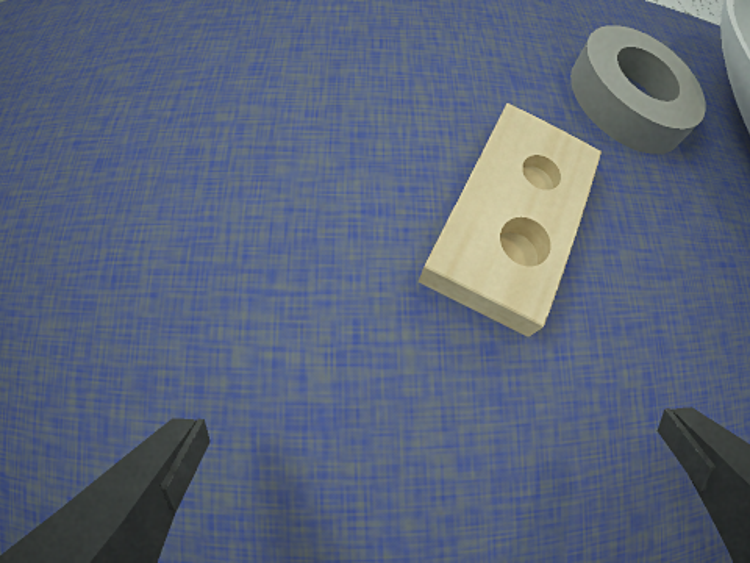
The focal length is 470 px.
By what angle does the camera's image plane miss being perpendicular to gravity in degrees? About 20 deg.
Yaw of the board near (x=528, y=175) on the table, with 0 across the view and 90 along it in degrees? About 63 deg.
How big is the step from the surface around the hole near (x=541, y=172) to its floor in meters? About 0.007 m.
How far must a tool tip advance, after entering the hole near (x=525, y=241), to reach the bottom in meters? About 0.011 m.
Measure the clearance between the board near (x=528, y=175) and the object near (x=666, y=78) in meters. About 0.024 m.
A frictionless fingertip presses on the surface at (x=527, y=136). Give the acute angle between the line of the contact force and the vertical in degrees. About 0 deg.
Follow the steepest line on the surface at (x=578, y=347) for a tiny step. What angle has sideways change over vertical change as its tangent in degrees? About 90 deg.
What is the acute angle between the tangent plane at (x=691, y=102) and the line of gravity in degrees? About 90 deg.
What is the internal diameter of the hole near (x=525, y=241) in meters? About 0.017 m.
